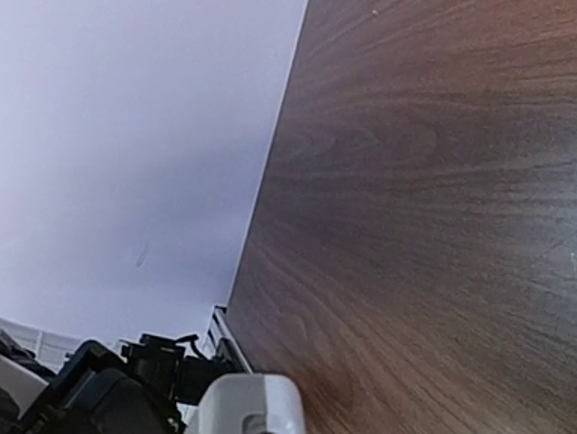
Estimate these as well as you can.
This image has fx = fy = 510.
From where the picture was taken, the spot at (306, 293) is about 49 cm away.
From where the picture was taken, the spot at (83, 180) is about 74 cm away.
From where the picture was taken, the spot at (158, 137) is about 77 cm away.
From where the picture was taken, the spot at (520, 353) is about 22 cm away.
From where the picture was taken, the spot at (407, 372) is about 30 cm away.
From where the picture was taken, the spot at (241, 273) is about 73 cm away.
